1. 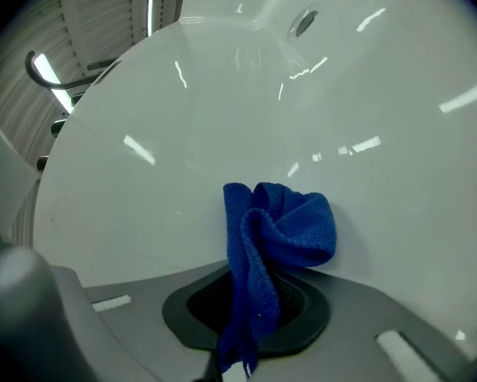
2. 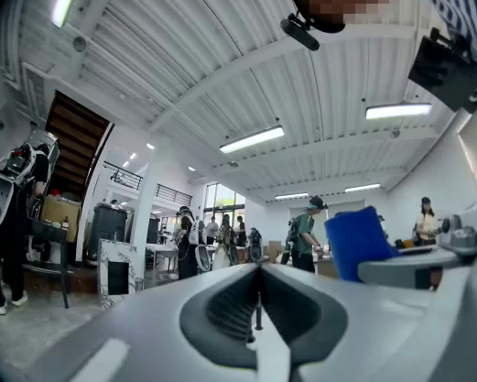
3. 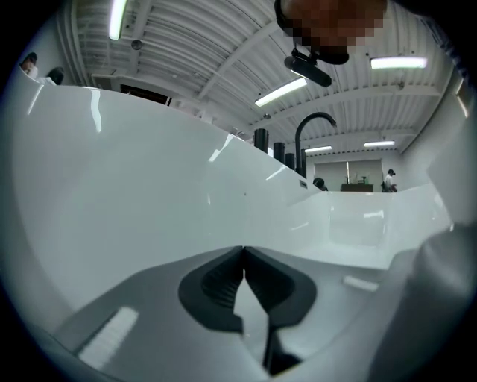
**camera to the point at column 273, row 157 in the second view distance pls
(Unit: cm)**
That's 293.2 centimeters.

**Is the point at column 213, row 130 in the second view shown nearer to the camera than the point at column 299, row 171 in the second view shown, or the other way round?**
The nearer one is the point at column 213, row 130 in the second view shown.

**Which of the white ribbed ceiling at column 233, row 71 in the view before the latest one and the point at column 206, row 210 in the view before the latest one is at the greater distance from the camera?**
The point at column 206, row 210 in the view before the latest one sits farther back.

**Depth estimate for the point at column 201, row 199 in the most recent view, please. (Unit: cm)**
Around 14.1 centimeters.

